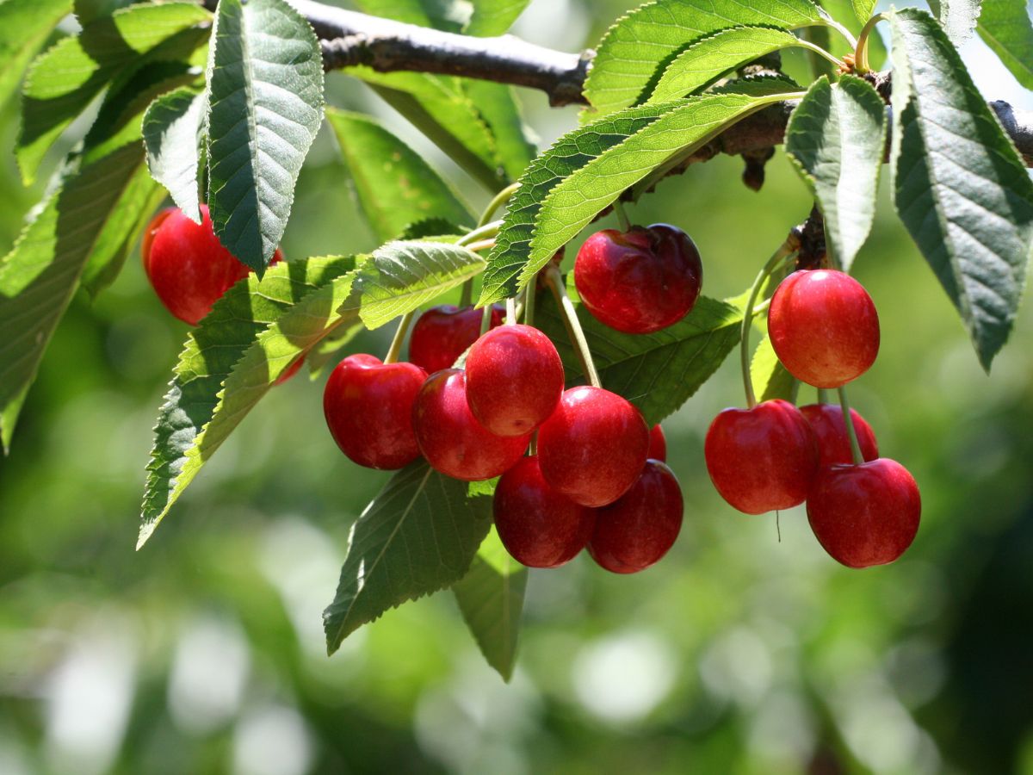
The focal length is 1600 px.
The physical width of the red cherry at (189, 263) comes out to 2.5 cm.
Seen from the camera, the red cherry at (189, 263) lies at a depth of 30.9 cm.
